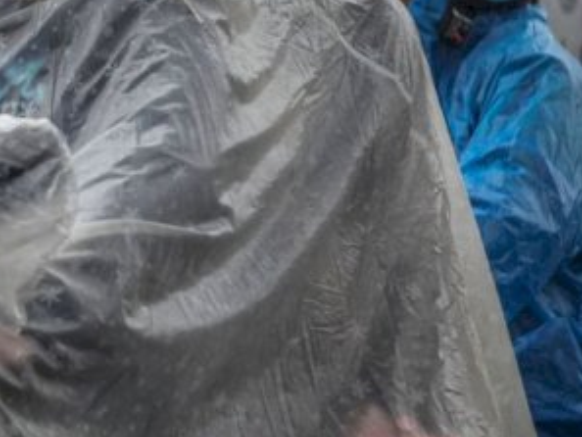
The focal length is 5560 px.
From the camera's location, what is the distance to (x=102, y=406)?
296 inches

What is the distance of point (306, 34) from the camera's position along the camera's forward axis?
28.3ft

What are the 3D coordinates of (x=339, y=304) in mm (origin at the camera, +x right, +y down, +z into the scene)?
(74, 131, 8444)

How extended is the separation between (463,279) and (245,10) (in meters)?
0.60

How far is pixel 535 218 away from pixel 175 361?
2.21 m

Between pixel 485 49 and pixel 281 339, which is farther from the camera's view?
pixel 485 49

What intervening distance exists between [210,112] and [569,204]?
6.91 feet

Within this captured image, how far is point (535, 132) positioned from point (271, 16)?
1.50 m

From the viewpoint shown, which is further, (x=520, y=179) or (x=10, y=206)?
(x=520, y=179)

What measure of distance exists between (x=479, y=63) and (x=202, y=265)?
277 cm

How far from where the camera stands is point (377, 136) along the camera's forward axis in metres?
8.65

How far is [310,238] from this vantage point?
826 centimetres

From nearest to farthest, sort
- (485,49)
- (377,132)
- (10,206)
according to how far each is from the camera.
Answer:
1. (10,206)
2. (377,132)
3. (485,49)

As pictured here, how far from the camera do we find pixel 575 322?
33.2 ft

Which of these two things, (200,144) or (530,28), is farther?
(530,28)

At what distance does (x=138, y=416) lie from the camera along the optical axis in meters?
7.62

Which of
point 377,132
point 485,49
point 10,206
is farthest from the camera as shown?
point 485,49

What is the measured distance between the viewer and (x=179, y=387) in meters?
7.74

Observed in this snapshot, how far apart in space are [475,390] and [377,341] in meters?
0.22

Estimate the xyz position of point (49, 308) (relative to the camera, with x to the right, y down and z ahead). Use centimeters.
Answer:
(-32, 12, 728)

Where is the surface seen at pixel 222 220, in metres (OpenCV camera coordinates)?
(-0.10, 0.00, 7.90)

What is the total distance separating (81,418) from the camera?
7452 mm

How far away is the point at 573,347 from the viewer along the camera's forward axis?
32.7ft
